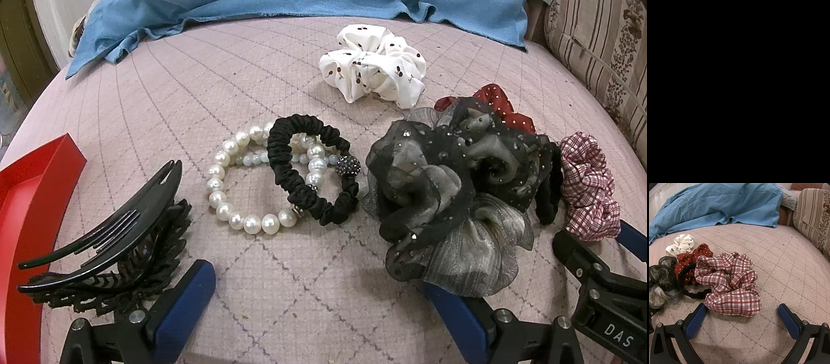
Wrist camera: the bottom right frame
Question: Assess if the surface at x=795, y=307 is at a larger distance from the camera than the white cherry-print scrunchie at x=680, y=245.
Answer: no

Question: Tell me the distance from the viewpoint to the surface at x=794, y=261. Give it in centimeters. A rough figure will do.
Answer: about 17 cm

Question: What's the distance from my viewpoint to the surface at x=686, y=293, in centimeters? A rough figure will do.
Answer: about 10 cm

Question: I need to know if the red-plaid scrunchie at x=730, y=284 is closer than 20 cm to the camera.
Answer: yes

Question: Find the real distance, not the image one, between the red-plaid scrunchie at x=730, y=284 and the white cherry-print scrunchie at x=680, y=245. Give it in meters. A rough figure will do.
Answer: about 0.18 m

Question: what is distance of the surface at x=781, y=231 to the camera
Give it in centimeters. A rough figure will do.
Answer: about 31 cm

